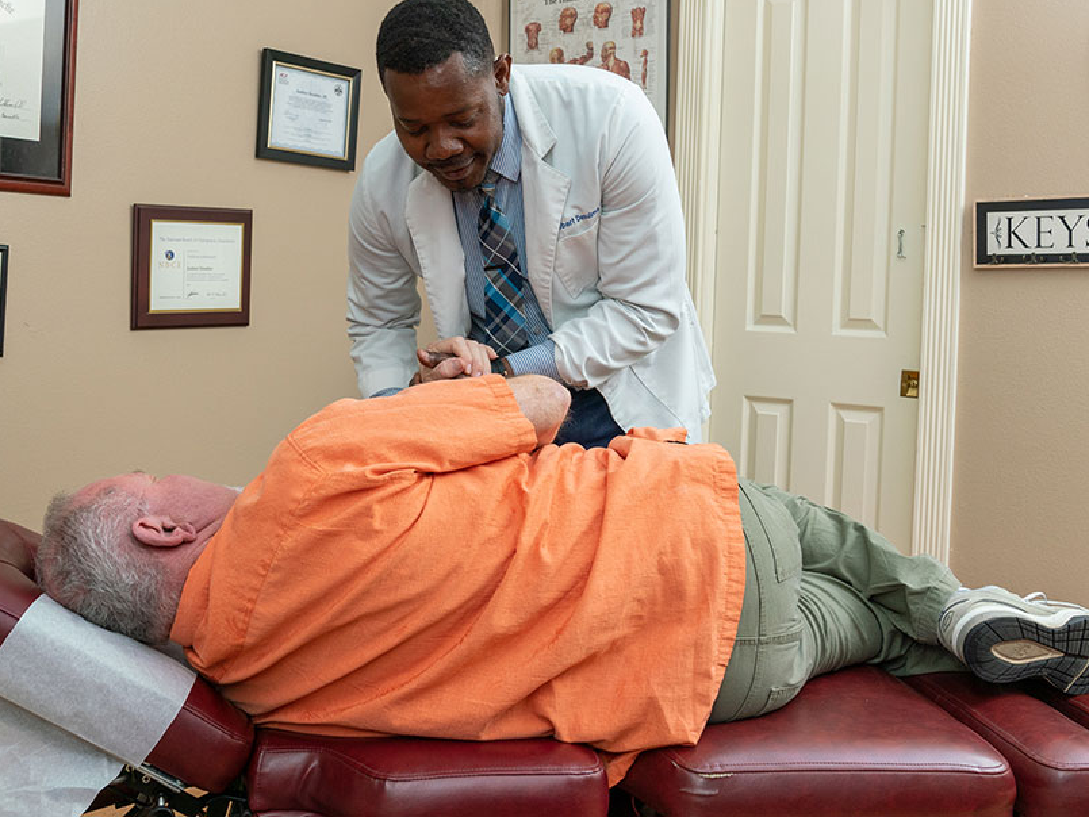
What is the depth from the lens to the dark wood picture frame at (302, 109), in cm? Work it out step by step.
Edge pixels: (304, 56), (304, 166)
True span across the view ~ 29.7 cm
Span in the image = 166 - 56 = 110 px
Focal length ~ 1130 px
Depth = focal length * true span / span in the image = 1130 * 29.7 / 110 = 305.1 cm
